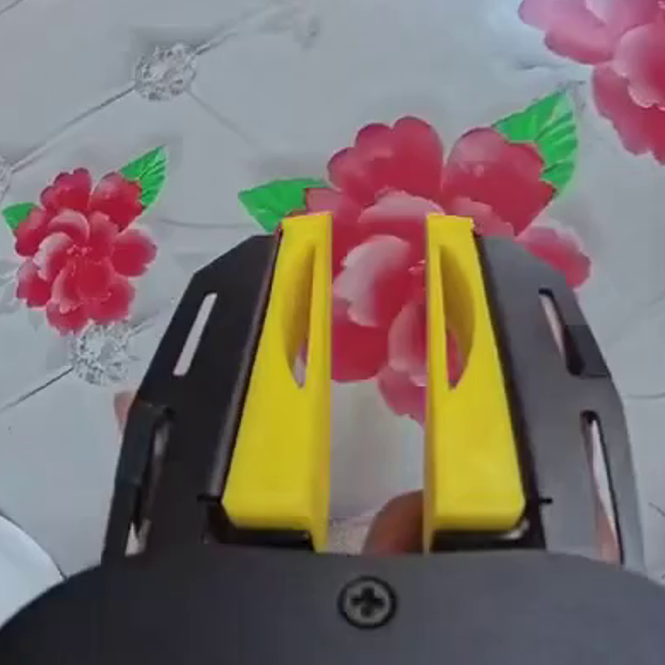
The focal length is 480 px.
Depth to the surface at x=265, y=217, please. [cm] Round it. -> Approx. 20 cm.
Kindly provide the distance between the surface at x=187, y=67 and the surface at x=106, y=252. [cm] Round it. -> Approx. 10 cm.
If I'm looking through this camera, how far away is the surface at x=293, y=35 in cm? Round it. -> Approx. 20 cm.
Give me the range from the camera to the surface at x=106, y=252. [cm] Round it. -> Approx. 21 cm.
Is the surface at x=522, y=100 more than 9.5 cm from where the picture was taken? (yes/no) -> Yes.
What depth would a depth sensor at the camera report for the surface at x=100, y=329 in cm? Round it. -> Approx. 21 cm.
Let me check the distance from the surface at x=643, y=16 to the surface at x=265, y=217. [cm] Round it. -> Approx. 23 cm.
